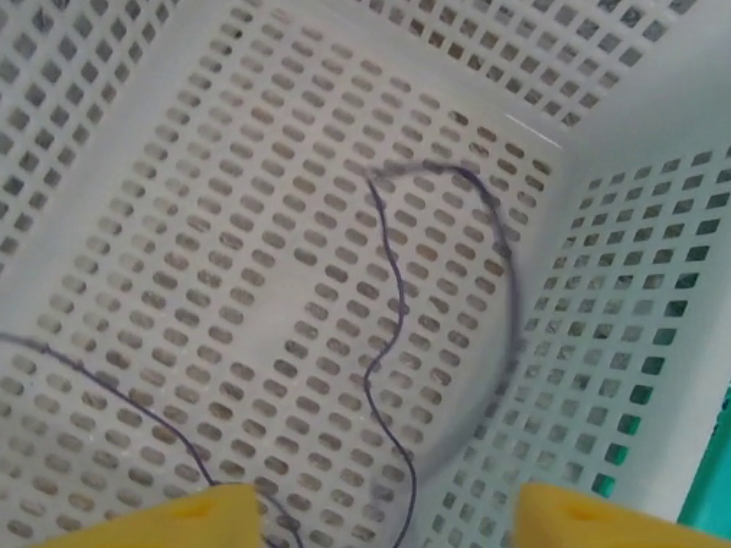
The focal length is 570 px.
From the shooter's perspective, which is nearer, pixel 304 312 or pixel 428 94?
pixel 304 312

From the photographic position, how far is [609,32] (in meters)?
0.22

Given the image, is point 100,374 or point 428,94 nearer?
point 100,374

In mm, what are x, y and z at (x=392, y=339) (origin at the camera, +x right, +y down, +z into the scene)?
(12, 30, 253)

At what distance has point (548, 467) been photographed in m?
0.19

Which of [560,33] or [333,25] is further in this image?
[333,25]

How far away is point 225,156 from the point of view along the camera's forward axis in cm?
25.5

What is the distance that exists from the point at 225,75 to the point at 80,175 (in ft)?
0.25

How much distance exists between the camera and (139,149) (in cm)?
24.9

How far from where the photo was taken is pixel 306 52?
0.879 ft

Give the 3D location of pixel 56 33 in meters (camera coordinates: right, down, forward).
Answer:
(-0.109, -0.084, 0.204)

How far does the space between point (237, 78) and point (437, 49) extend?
0.09 meters

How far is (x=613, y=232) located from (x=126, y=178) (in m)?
0.21

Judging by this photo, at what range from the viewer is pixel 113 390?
0.23 meters

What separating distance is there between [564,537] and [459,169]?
21.8cm

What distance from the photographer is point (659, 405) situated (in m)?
0.17

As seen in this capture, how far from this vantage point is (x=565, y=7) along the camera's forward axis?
22.5cm

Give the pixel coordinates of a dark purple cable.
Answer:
(400, 330)
